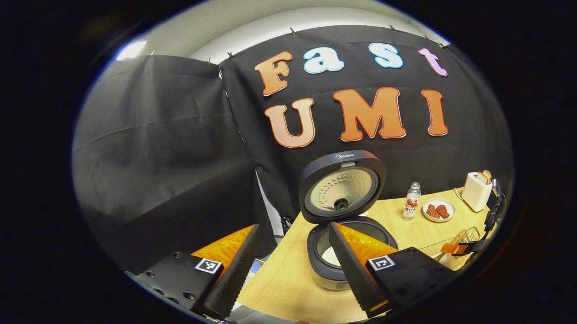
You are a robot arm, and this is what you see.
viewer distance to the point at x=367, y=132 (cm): 65
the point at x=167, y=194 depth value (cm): 47
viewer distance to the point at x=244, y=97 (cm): 99
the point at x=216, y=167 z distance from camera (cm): 77
